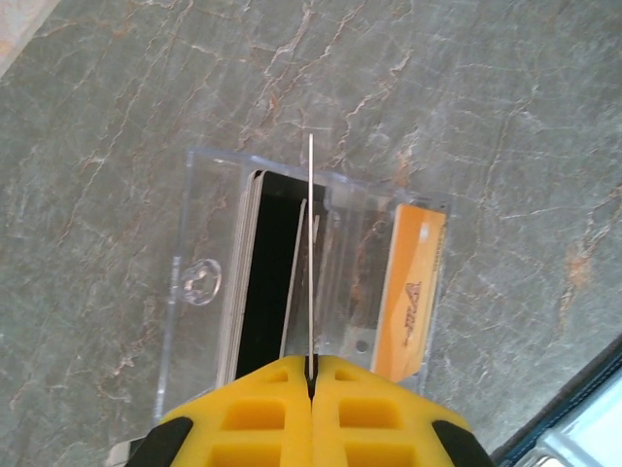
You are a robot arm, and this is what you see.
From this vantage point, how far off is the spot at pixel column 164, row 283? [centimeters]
Maybe 24.8 centimeters.

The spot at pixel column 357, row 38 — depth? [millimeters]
Roughly 214 millimeters from the viewpoint.

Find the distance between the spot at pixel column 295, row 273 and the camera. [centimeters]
14.9 centimeters.

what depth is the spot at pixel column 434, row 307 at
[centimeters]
20.9 centimeters.

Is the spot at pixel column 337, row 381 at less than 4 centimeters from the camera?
no

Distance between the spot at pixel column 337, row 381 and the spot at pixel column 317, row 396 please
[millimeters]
About 8 millimeters, straight-line.

